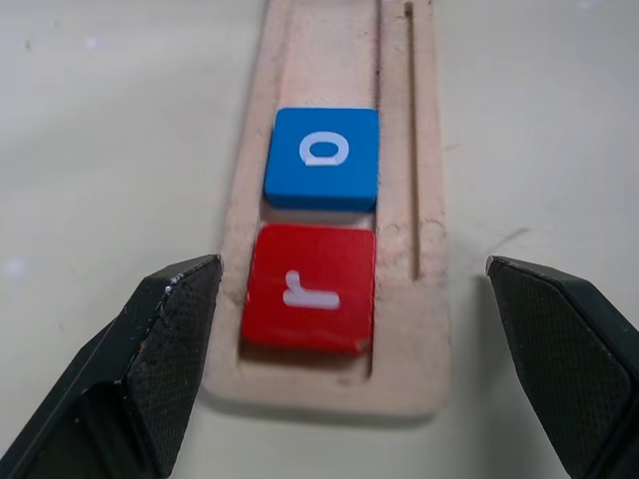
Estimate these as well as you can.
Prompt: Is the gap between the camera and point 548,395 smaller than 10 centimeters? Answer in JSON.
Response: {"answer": true}

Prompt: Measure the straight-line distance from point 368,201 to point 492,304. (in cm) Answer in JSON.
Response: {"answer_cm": 4.2}

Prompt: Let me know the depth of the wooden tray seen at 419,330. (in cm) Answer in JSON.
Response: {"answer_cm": 9.6}

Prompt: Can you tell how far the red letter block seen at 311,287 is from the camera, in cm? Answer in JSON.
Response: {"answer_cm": 9.7}

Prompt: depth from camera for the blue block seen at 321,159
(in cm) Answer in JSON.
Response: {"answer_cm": 11.2}

